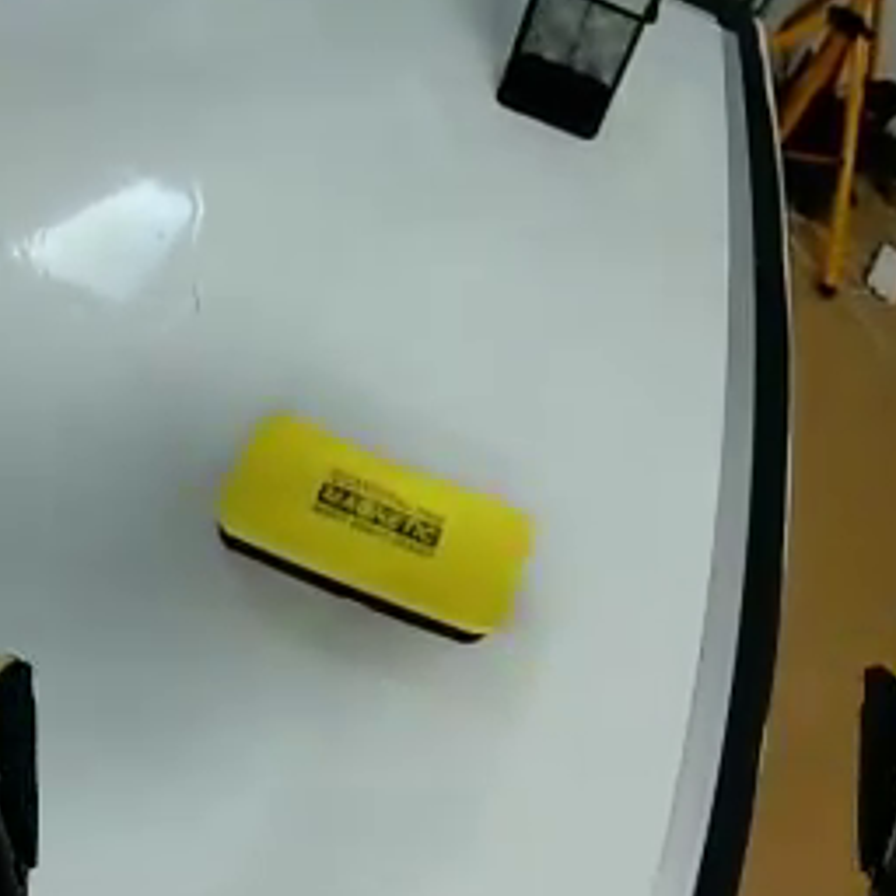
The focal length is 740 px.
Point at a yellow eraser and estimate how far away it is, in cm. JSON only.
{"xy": [386, 533], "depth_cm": 25.6}
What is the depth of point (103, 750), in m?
0.207
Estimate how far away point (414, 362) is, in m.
0.332
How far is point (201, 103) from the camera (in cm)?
40.5
